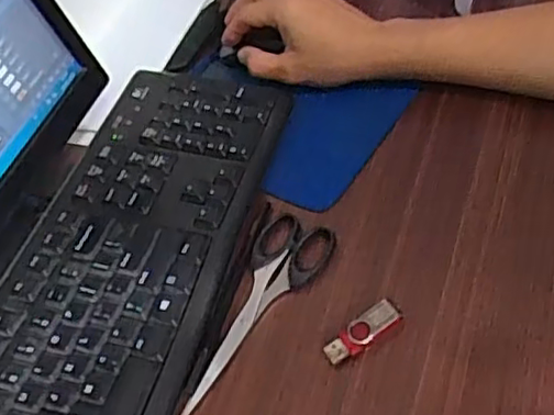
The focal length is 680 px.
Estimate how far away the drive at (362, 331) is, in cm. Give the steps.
Opposite edges: (328, 361), (394, 304)
Physical span ≈ 5.5 cm
Span in the image = √((394 − 328)² + (361 − 304)²) = 87 px
Distance from the camera = focal length × physical span ÷ span in the image = 680 × 5.5 ÷ 87 = 43.0 cm
